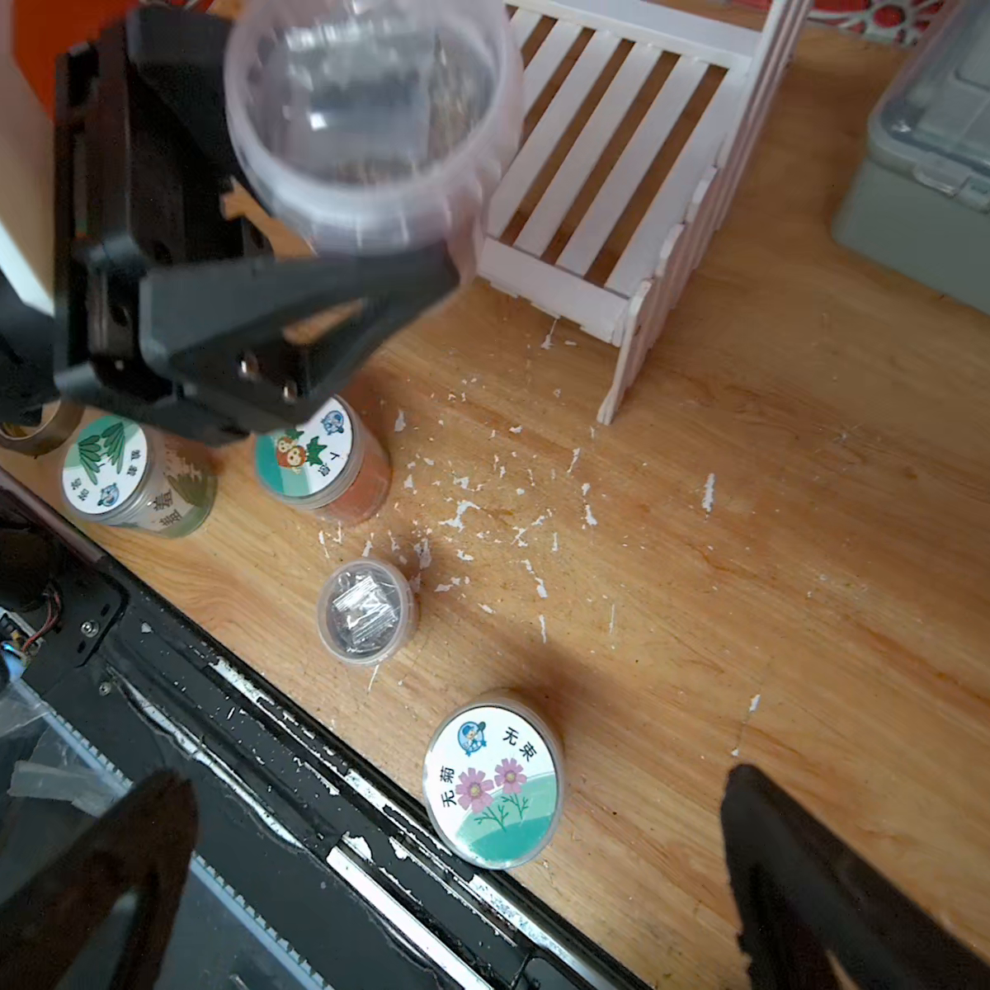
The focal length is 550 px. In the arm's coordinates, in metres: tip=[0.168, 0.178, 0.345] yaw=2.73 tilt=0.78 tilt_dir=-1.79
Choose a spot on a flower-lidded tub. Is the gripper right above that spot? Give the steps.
Flower-lidded tub: at (493, 761)
Where the gripper would land: (539, 696)
Offset right in the image ≈ -0.024 m
Offset up in the image ≈ -0.029 m
Image right, in the arm's axes = (cos(yaw), sin(yaw)) = (cos(2.73), sin(2.73)) = (-0.916, 0.400)
Image up, in the arm's axes = (-sin(yaw), cos(yaw)) = (-0.400, -0.916)
Move = offset right × image right + offset up × image up = -0.024 × (-0.916, 0.400) + (-0.029) × (-0.400, -0.916) = (0.034, 0.017) m
Target = tip + move = (0.168, 0.178) + (0.034, 0.017) = (0.202, 0.195) m
Distance to move = √(0.034² + 0.017²) = 0.038 m
Lined up (within 0.02 m)? 0.038 ≥ 0.02, so no
